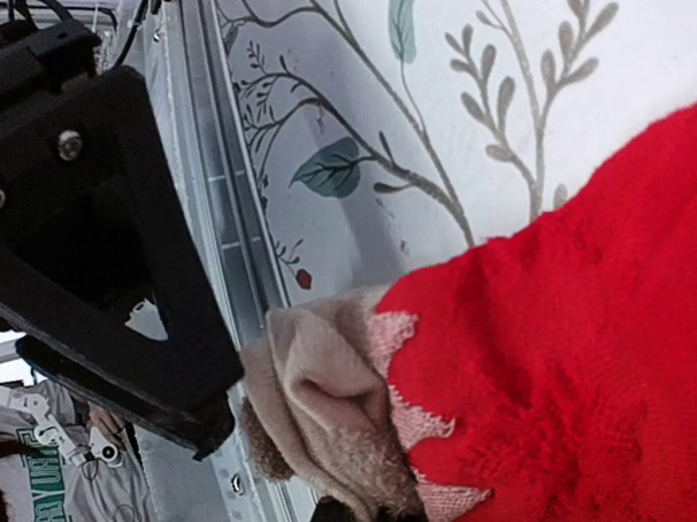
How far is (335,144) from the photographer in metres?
0.11

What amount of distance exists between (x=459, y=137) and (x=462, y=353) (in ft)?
0.13

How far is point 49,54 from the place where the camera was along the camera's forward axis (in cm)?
8.8

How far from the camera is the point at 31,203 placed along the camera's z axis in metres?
0.08

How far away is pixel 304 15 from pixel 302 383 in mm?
104

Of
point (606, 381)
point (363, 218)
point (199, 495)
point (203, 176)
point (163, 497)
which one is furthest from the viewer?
point (163, 497)

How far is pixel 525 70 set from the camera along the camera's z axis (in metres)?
0.07

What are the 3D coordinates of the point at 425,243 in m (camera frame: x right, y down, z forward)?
(0.015, -0.003, 0.090)

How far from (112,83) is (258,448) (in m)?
0.09

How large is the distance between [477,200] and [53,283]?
0.08 m

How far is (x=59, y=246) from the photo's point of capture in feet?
0.42

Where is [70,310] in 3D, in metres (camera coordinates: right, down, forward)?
(-0.053, 0.009, 0.076)

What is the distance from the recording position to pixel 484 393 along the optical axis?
0.06 metres

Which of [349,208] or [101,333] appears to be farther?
[349,208]

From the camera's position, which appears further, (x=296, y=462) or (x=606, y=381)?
(x=296, y=462)

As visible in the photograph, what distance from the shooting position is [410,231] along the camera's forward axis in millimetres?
94

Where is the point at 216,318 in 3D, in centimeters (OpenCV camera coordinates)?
(-2.6, 1.1, 8.8)

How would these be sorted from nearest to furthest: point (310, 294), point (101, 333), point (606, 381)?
point (606, 381) → point (101, 333) → point (310, 294)

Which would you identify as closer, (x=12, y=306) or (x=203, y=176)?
(x=12, y=306)

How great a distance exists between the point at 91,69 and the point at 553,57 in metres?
0.11

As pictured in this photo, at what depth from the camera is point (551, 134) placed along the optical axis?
0.214 feet

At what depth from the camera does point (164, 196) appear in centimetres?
9.2

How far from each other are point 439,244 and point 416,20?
0.156 ft
